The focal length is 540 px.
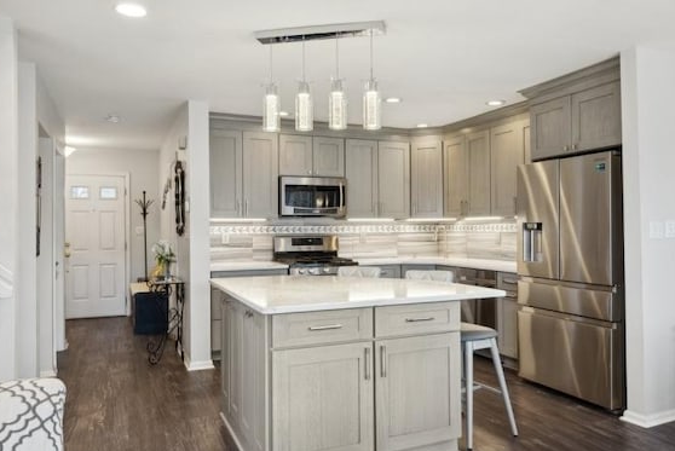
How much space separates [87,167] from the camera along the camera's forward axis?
775cm

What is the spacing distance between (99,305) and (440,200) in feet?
16.7

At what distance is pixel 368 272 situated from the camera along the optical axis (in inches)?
158

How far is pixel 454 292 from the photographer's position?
2877 mm

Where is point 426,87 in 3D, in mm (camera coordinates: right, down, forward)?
(733, -1136, 4382)

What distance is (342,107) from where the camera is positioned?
274 cm

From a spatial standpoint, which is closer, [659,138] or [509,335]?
[659,138]

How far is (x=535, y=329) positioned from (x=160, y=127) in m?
4.59

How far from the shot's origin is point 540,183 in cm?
411

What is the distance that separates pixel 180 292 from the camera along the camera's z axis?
5475 mm

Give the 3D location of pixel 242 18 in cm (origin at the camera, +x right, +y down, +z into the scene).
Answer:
(-52, -113, 294)

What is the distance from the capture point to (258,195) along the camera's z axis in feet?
18.3

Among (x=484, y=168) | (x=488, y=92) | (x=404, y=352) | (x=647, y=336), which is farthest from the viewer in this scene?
(x=484, y=168)

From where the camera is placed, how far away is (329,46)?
3.37 meters

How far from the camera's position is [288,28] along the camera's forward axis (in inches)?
120

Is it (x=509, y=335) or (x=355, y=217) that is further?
(x=355, y=217)

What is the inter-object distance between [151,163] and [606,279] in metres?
6.56

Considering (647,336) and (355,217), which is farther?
(355,217)

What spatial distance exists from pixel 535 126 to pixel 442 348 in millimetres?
2292

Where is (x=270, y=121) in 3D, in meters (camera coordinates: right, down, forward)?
(-0.35, -0.54, 2.80)

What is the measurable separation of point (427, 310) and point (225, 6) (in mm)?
1900

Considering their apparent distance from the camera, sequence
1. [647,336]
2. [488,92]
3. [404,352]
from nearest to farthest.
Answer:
1. [404,352]
2. [647,336]
3. [488,92]

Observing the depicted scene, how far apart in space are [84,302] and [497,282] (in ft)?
19.1
